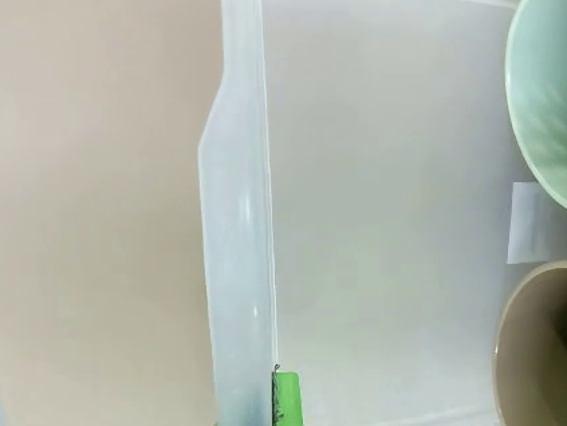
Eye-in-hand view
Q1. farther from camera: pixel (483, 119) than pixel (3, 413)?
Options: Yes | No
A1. No

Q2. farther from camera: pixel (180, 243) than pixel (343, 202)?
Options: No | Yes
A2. Yes

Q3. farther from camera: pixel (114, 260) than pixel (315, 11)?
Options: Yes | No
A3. Yes

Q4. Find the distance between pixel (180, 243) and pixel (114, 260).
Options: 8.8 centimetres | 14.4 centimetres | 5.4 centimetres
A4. 5.4 centimetres

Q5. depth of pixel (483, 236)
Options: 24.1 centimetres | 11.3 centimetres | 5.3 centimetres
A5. 24.1 centimetres

